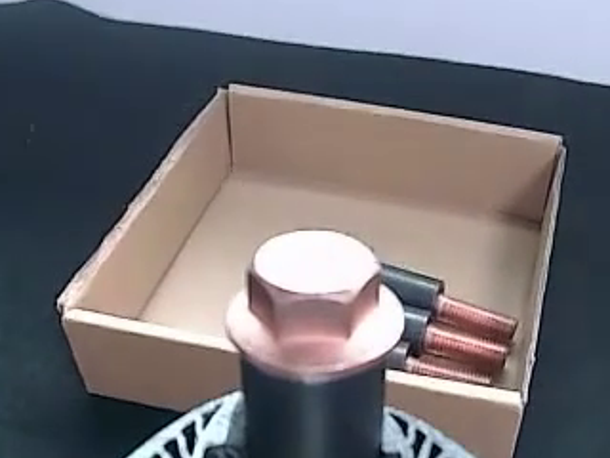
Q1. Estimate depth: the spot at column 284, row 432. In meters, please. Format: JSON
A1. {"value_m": 0.108}

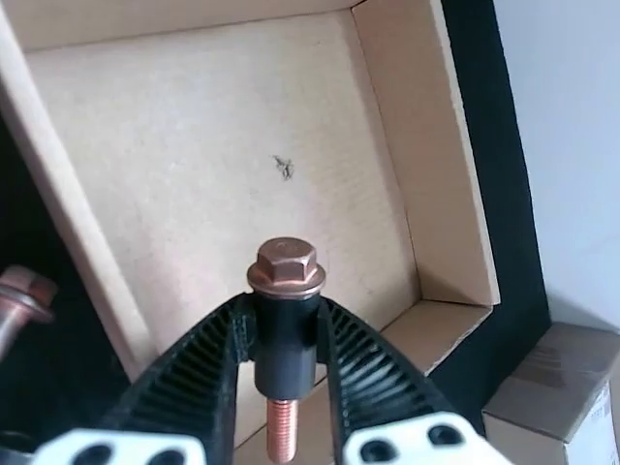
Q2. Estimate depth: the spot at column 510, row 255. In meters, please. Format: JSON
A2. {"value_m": 0.404}

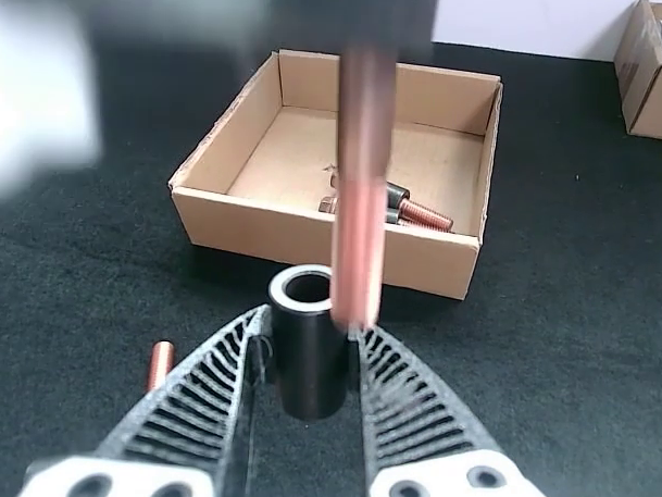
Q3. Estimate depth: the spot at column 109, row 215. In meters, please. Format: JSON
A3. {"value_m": 0.284}

